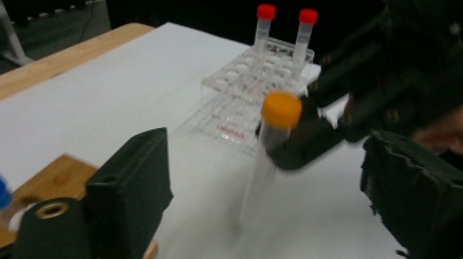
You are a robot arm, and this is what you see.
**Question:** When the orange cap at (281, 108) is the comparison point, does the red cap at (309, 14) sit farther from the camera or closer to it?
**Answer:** farther

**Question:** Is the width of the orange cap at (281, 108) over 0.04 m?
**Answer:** nope

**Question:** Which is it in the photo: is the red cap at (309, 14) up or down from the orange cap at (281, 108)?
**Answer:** up

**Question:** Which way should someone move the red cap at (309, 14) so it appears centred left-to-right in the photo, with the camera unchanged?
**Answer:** left

